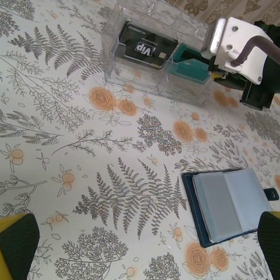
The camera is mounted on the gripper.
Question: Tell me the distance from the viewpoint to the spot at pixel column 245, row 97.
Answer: approximately 27.7 centimeters

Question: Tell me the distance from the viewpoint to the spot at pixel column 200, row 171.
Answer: approximately 36.4 centimeters

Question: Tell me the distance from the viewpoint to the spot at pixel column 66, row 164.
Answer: approximately 25.9 centimeters

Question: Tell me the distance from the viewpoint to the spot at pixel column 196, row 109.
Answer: approximately 43.5 centimeters

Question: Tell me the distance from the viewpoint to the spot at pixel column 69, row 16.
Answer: approximately 37.1 centimeters

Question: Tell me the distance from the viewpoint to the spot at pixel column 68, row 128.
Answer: approximately 28.1 centimeters

